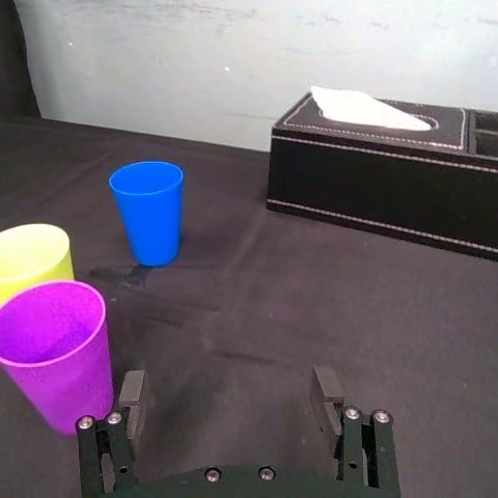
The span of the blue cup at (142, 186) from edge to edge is 0.052 metres.
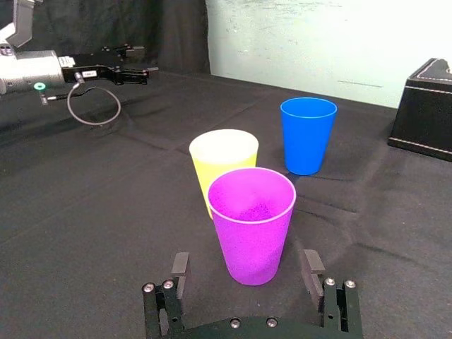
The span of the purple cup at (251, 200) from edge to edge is 0.054 metres.
